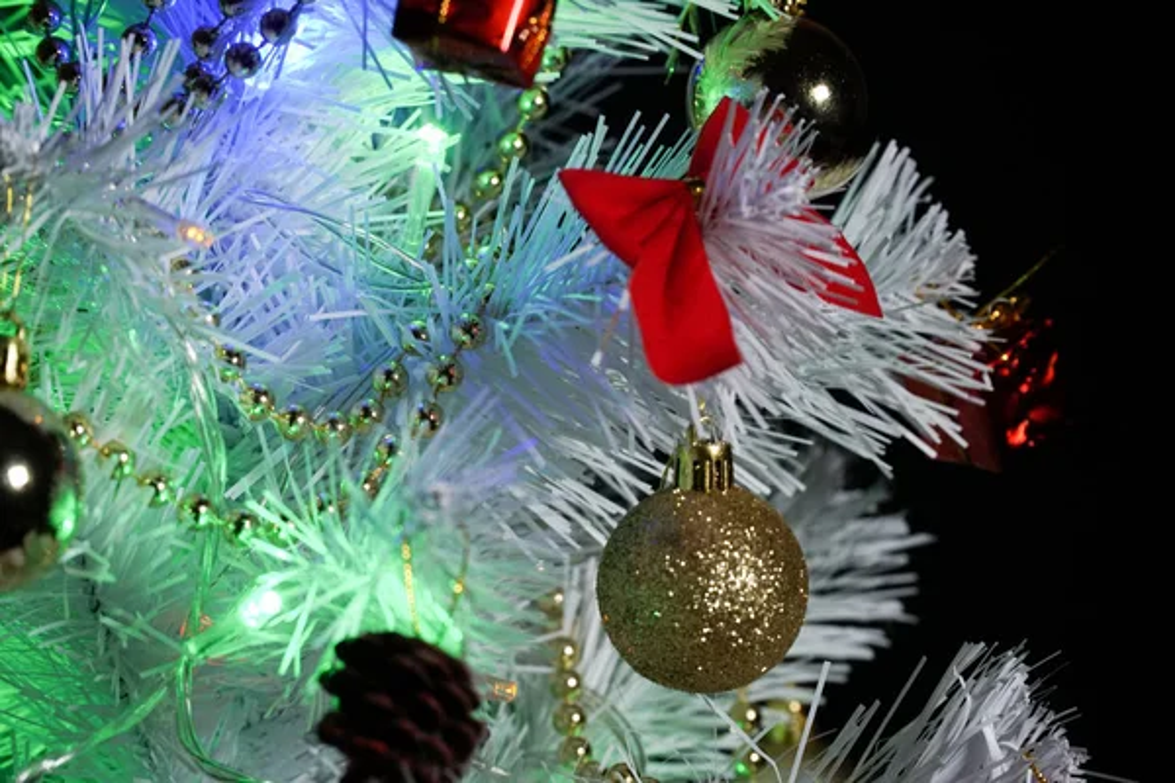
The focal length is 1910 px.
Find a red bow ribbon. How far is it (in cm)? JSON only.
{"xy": [684, 259], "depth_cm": 33.4}
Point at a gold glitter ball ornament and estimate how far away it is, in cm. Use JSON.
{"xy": [702, 580], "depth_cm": 35.6}
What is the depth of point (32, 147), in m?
0.31
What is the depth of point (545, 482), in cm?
38.7
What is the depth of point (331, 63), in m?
0.41
